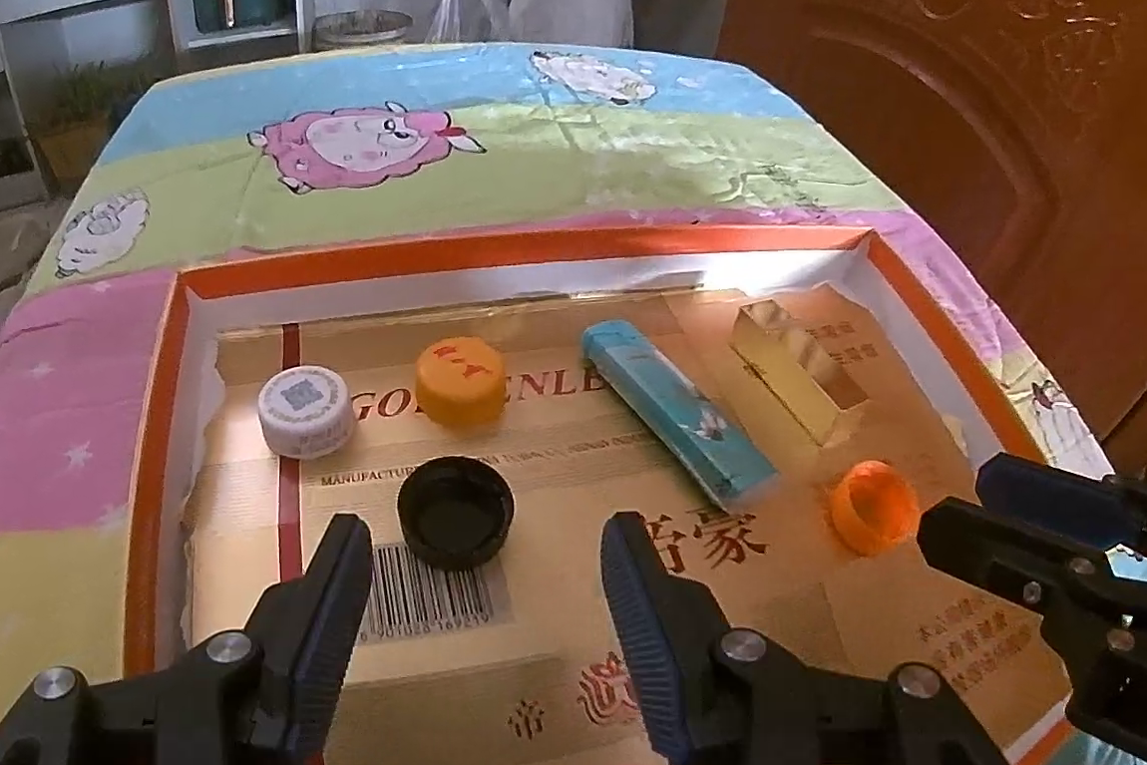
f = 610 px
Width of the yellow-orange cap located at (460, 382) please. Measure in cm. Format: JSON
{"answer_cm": 2.9}
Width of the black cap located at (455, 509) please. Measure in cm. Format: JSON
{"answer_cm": 3.0}
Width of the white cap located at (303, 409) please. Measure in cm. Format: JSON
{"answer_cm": 2.9}
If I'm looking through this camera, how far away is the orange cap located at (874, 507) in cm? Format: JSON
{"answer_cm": 16.9}
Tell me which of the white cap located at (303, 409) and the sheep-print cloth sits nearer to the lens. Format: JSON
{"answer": "white cap"}
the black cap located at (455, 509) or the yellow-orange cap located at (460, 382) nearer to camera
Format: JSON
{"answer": "black cap"}
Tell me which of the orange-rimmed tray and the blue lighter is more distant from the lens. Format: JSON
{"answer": "blue lighter"}
